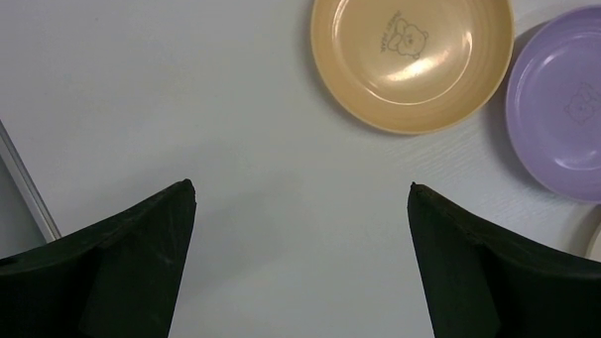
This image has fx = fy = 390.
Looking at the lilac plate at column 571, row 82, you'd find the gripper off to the left in this shot.
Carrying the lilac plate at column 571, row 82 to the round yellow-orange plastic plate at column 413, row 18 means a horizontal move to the left in the frame.
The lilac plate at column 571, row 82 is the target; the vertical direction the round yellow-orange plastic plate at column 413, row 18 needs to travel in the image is down.
